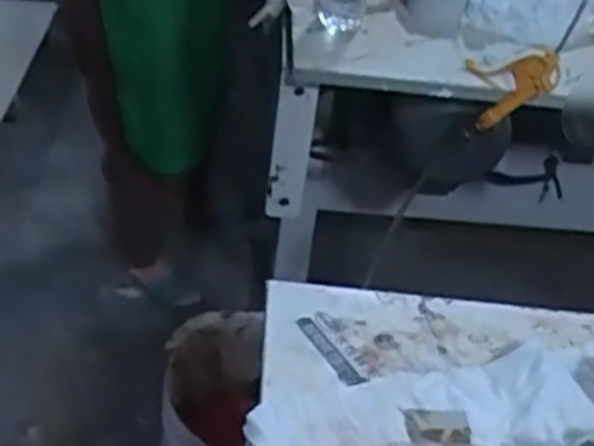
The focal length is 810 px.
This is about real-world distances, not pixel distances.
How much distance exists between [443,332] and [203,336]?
70.1 centimetres

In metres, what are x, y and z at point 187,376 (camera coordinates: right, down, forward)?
(-0.179, 0.251, 1.328)

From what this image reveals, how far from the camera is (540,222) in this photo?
167.6 cm

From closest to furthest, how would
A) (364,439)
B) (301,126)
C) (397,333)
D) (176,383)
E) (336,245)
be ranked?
(364,439), (397,333), (301,126), (176,383), (336,245)

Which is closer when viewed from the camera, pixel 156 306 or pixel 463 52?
pixel 463 52

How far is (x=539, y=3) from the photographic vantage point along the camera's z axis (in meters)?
1.163

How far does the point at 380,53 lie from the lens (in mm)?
1012

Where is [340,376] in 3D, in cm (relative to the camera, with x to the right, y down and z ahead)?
(3.3, 11.9, 63.4)

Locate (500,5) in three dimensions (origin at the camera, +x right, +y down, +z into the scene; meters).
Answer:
(0.281, -0.301, 1.126)

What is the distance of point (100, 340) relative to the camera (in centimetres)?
173.7

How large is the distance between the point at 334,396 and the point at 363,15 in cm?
63.6

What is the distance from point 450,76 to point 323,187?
0.574 m

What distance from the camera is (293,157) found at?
1.089 m

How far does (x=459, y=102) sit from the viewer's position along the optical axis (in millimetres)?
1042

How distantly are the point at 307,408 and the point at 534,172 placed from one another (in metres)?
1.043

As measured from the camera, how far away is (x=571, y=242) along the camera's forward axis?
5.971ft

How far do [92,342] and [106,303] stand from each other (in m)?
0.110

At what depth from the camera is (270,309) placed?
68.6cm

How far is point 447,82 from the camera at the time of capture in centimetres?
100.0

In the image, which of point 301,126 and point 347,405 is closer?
point 347,405

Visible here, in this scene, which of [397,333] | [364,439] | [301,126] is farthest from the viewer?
[301,126]
